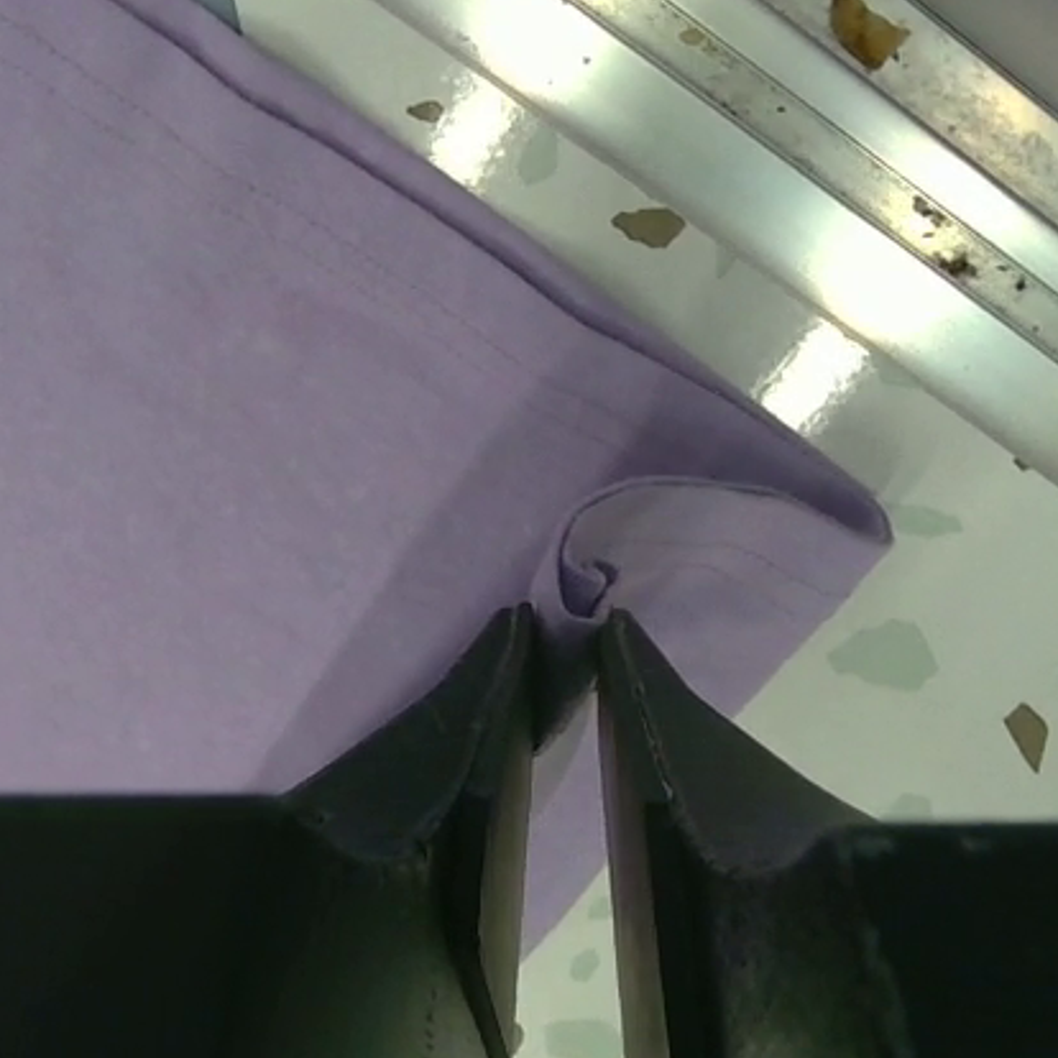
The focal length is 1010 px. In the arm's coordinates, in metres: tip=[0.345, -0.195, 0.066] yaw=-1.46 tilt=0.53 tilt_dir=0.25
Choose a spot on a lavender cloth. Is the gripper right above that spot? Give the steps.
Lavender cloth: pixel (162, 417)
Spot straight below the gripper: (563, 632)
Offset right in the image ≈ -0.086 m
Offset up in the image ≈ 0.017 m
Image right, in the arm's axes = (cos(yaw), sin(yaw)) = (cos(-1.46), sin(-1.46)) = (0.111, -0.994)
Image up, in the arm's axes = (-sin(yaw), cos(yaw)) = (0.994, 0.111)
Move = offset right × image right + offset up × image up = -0.086 × (0.111, -0.994) + 0.017 × (0.994, 0.111) = (0.007, 0.087) m
Target = tip + move = (0.345, -0.195) + (0.007, 0.087) = (0.352, -0.108) m
Distance to move = √(0.007² + 0.087²) = 0.087 m
Lined up (within 0.02 m)? 0.087 ≥ 0.02, so no
